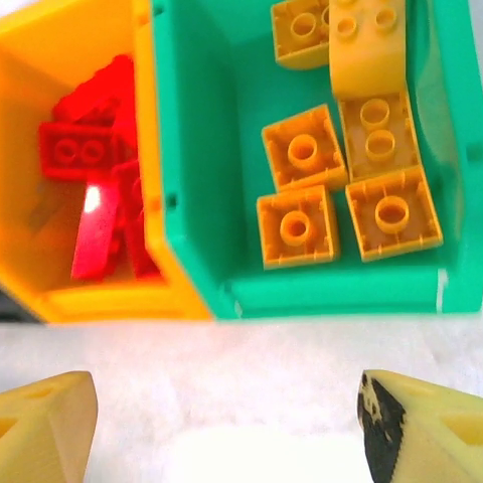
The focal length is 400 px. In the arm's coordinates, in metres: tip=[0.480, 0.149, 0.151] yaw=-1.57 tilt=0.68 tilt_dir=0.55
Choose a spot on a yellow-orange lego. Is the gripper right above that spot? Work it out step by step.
Yellow-orange lego: pixel (395, 221)
Going straight down, the gripper lands at: (321, 330)
Error right in the image ≈ 0.040 m
Error up in the image ≈ 0.051 m
Image right, in the arm's axes = (cos(yaw), sin(yaw)) = (cos(-1.57), sin(-1.57)) = (0.001, -1.000)
Image up, in the arm's axes = (-sin(yaw), cos(yaw)) = (1.000, 0.001)
Move = error right × image right + error up × image up = 0.040 × (0.001, -1.000) + 0.051 × (1.000, 0.001) = (0.051, -0.040) m
New position = tip + move = (0.480, 0.149) + (0.051, -0.040) = (0.531, 0.109) m
Length of the move = √(0.051² + (-0.040)²) = 0.065 m
Lined up (within 0.02 m)? 0.065 ≥ 0.02, so no
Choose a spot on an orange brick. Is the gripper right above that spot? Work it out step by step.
Orange brick: pixel (301, 143)
Going straight down, the gripper lands at: (321, 330)
Error right in the image ≈ 0.001 m
Error up in the image ≈ 0.091 m
Image right, in the arm's axes = (cos(yaw), sin(yaw)) = (cos(-1.57), sin(-1.57)) = (0.001, -1.000)
Image up, in the arm's axes = (-sin(yaw), cos(yaw)) = (1.000, 0.001)
Move = error right × image right + error up × image up = 0.001 × (0.001, -1.000) + 0.091 × (1.000, 0.001) = (0.091, -0.001) m
New position = tip + move = (0.480, 0.149) + (0.091, -0.001) = (0.571, 0.148) m
Length of the move = √(0.091² + (-0.001)²) = 0.091 m
Lined up (within 0.02 m)? 0.091 ≥ 0.02, so no
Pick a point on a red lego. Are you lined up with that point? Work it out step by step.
Red lego: pixel (77, 153)
Going straight down, the gripper lands at: (321, 330)
Error right in the image ≈ -0.144 m
Error up in the image ≈ 0.111 m
Image right, in the arm's axes = (cos(yaw), sin(yaw)) = (cos(-1.57), sin(-1.57)) = (0.001, -1.000)
Image up, in the arm's axes = (-sin(yaw), cos(yaw)) = (1.000, 0.001)
Move = error right × image right + error up × image up = -0.144 × (0.001, -1.000) + 0.111 × (1.000, 0.001) = (0.111, 0.144) m
New position = tip + move = (0.480, 0.149) + (0.111, 0.144) = (0.591, 0.293) m
Length of the move = √(0.111² + 0.144²) = 0.182 m
Lined up (within 0.02 m)? 0.182 ≥ 0.02, so no
